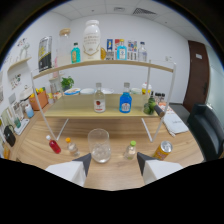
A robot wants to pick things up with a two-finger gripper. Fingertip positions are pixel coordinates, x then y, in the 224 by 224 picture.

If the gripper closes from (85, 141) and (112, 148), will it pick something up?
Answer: Yes

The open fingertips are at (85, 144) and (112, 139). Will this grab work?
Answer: Yes

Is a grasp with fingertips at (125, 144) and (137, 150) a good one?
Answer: Yes

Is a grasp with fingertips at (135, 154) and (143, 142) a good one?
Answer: No

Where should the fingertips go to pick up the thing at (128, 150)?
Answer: [[122, 143], [140, 152]]

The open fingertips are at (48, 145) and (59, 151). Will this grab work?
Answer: Yes

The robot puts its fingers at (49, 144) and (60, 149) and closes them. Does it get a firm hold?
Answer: Yes

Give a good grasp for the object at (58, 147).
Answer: [[48, 148], [61, 145]]

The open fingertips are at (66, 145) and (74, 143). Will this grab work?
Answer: Yes

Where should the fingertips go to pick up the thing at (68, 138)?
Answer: [[66, 147], [74, 142]]

